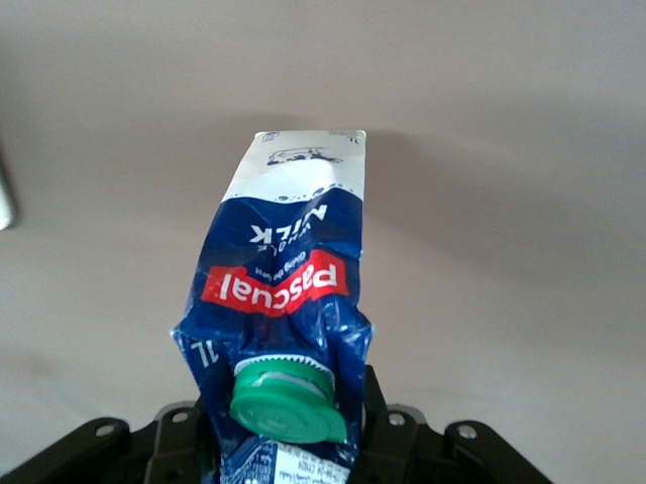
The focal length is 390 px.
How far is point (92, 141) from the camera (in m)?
0.390
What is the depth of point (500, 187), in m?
0.362
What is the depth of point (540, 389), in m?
0.488
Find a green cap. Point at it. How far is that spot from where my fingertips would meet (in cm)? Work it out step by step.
Where the fingertips would meet: at (299, 385), depth: about 16.4 cm
Green cap: at (284, 398), depth: about 10.4 cm
Forward = object depth - fingertip depth = 10.4 - 16.4 = -6.0 cm
Right of the fingertips: about 0.0 cm
Down from the fingertips: about -1.8 cm
Distance = sqrt(forward^2 + right^2 + down^2) = sqrt((-6.0)^2 + 0.0^2 + (-1.8)^2) = 6.3 cm
